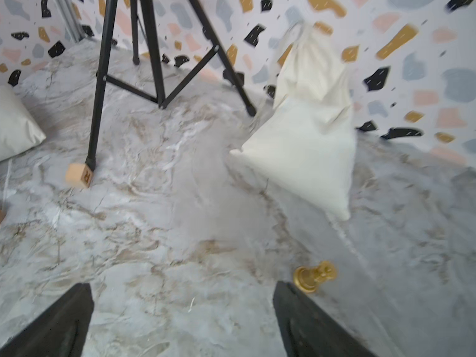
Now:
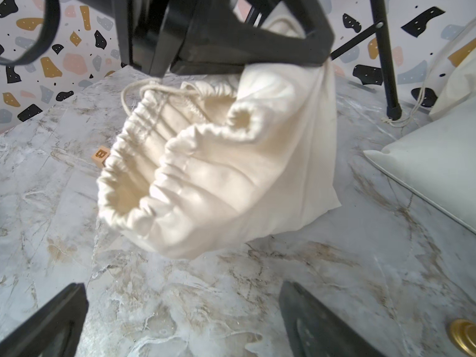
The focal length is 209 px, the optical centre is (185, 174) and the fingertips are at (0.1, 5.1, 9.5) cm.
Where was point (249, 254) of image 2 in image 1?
[152, 271]
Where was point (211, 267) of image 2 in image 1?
[119, 297]
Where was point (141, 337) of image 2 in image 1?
out of view
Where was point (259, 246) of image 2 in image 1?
[160, 260]
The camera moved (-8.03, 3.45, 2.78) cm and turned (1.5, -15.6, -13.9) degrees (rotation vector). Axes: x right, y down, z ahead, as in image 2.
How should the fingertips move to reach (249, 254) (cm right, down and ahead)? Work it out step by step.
In image 1: (152, 271)
Lens distortion: small
With the camera's turn undone = (152, 271) rotated by (-1.5, 15.6, 13.9) degrees = (186, 272)
Shift in x = 186 - 249 = -63 px
Pixels from centre = 186 - 185 = 1 px
Depth = (focal length * move right - pixels from centre * move ahead) / shift = (209 * (-8.03) - 1 * 2.78) / (-63) = (-1678.27 - 2.78) / (-63) = -1681.05 / (-63) = 26.7 cm
Right of the camera: about 8.3 cm
Down from the camera: about 9.6 cm
From the fingertips = (right, down, depth) - fingertips = (8.3, 9.6, 26.7) - (0.1, 5.1, 9.5) = (8.2, 4.5, 17.2) cm
Would closing now pinch that exact spot? no
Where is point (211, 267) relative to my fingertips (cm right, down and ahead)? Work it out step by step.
In image 1: (119, 297)
Lens distortion: small
With the camera's turn undone = (119, 297) rotated by (-1.5, 15.6, 13.9) degrees = (151, 284)
Shift in x = 151 - 211 = -60 px
Pixels from centre = 151 - 185 = -34 px
Depth = (focal length * move right - pixels from centre * move ahead) / shift = (209 * (-8.03) - (-34) * 2.78) / (-60) = (-1678.27 - (-94.52)) / (-60) = -1583.75 / (-60) = 26.4 cm
Right of the camera: about 3.4 cm
Down from the camera: about 11.0 cm
From the fingertips = (right, down, depth) - fingertips = (3.4, 11.0, 26.4) - (0.1, 5.1, 9.5) = (3.3, 5.9, 16.9) cm
Would closing now pinch that exact spot? no
